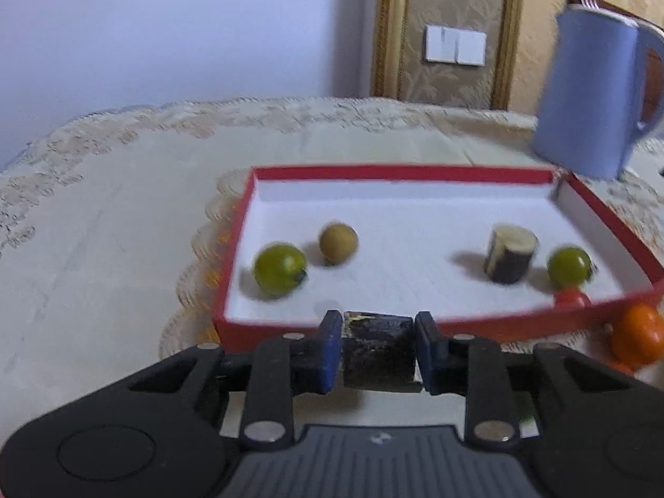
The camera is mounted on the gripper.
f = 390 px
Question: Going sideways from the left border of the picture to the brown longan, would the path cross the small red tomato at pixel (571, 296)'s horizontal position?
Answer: no

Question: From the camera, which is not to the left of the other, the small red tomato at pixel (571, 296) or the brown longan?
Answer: the small red tomato

